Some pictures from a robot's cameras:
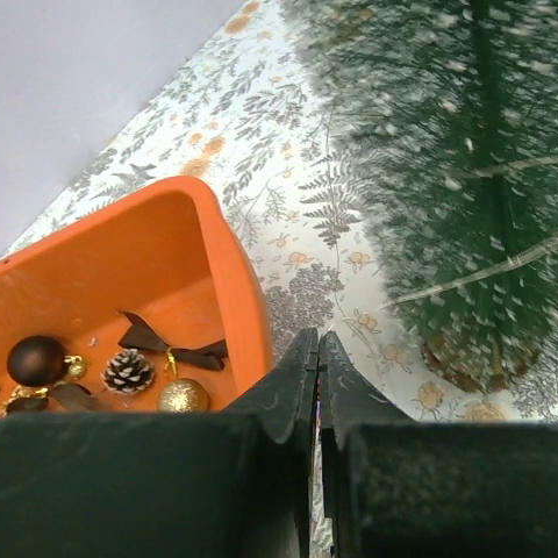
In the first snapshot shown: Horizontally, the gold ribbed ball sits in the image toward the left.
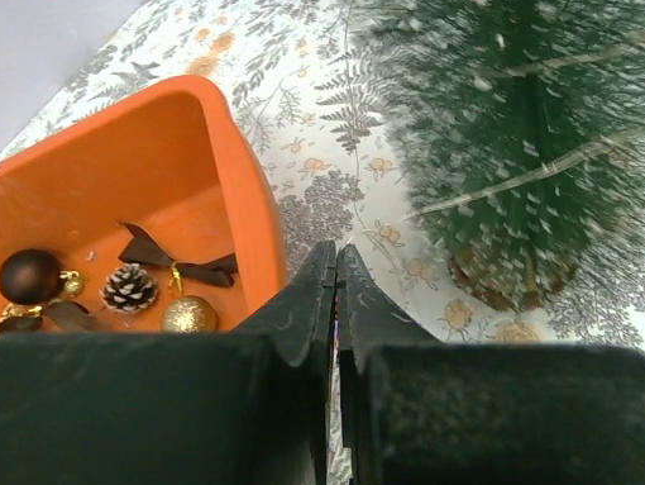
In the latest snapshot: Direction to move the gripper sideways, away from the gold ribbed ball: right.
